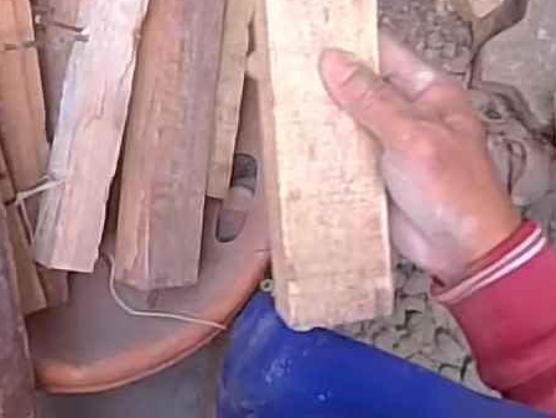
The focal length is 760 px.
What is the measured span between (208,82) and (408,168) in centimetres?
26.8

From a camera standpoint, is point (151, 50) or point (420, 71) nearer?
point (420, 71)

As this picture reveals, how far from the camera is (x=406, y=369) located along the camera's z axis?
14.70 inches

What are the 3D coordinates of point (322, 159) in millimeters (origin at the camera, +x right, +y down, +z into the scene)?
(22, -26, 397)

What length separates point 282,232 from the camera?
397 mm

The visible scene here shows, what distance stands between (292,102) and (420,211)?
0.084 meters

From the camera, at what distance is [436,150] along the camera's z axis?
36.7cm

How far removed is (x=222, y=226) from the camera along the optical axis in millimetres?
670

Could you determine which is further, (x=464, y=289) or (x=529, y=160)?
(x=529, y=160)

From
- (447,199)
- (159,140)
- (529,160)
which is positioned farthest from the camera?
(529,160)

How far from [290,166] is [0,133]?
26.0cm

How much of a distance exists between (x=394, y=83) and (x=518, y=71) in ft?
1.095

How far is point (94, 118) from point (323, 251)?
22.2cm

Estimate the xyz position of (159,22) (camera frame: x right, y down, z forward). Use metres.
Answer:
(-0.091, -0.141, 0.564)

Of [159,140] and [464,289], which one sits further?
[159,140]

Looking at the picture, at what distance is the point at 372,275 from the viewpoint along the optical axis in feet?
1.344

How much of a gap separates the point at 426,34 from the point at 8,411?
49.8 centimetres

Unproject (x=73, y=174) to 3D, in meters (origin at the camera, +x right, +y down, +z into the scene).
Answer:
(-0.146, -0.025, 0.530)

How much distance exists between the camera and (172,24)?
566 mm

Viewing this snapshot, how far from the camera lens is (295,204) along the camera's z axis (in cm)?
39.7

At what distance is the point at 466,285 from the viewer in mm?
400

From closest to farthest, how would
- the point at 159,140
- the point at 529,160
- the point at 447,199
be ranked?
the point at 447,199, the point at 159,140, the point at 529,160

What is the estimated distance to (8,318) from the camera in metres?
0.486
